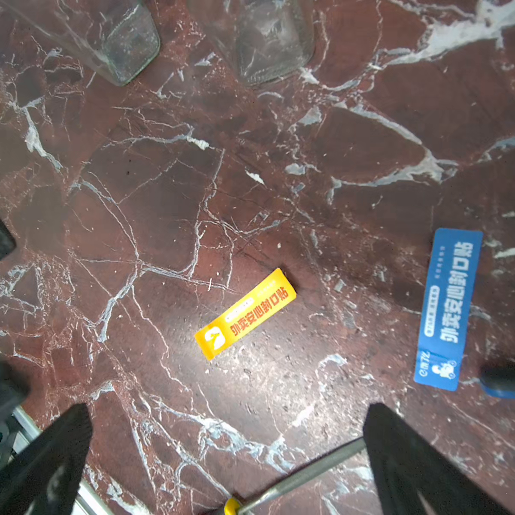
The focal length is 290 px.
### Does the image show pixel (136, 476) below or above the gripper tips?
below

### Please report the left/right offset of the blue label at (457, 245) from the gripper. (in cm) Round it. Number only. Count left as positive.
-12

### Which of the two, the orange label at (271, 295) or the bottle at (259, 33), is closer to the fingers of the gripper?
orange label

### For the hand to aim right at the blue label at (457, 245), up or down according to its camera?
up

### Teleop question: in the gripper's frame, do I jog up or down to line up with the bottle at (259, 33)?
up

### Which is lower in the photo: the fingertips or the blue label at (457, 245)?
the fingertips

